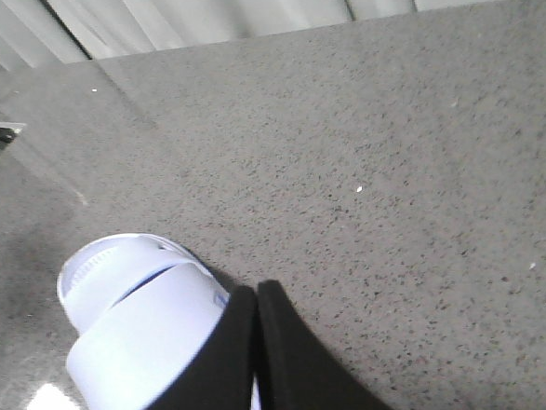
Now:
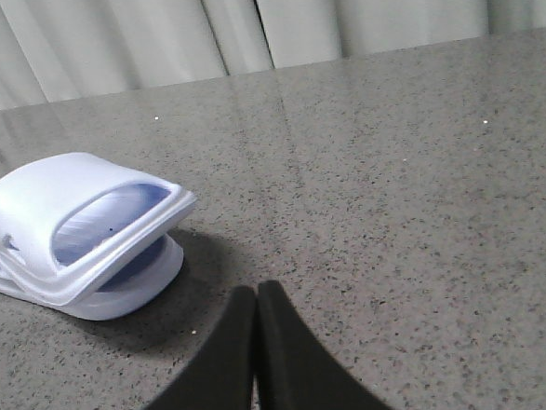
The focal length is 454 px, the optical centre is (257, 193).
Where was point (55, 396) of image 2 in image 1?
out of view
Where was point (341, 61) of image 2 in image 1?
[520, 8]
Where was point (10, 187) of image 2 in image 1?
[100, 354]
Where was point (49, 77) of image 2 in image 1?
[154, 27]
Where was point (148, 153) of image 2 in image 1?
[259, 164]
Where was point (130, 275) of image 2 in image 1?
out of view
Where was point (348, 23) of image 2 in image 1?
out of view
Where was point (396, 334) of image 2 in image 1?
out of view
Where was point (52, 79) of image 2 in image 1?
[157, 29]
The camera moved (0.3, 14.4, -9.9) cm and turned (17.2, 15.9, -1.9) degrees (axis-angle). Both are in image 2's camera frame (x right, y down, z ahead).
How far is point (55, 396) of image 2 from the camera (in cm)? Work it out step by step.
Same point in image 1: out of view, so can't triangulate
Depth ≈ 25.8 cm
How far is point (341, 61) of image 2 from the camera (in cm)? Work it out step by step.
Same point in image 1: (520, 8)
Lens distortion: small
Without the rotation = (520, 8) rotated by (-17.2, -15.9, 1.9) degrees = (363, 170)
Shift in y = 170 - 61 = 109 px
Pixels from centre = 170 - 193 = -23 px
Depth = (focal length * move down - pixels from centre * move ahead) / shift = (454 * 14.4 - (-23) * (-9.9)) / 109 = (6537.6 - 227.7) / 109 = 6309.9 / 109 = 57.9 cm
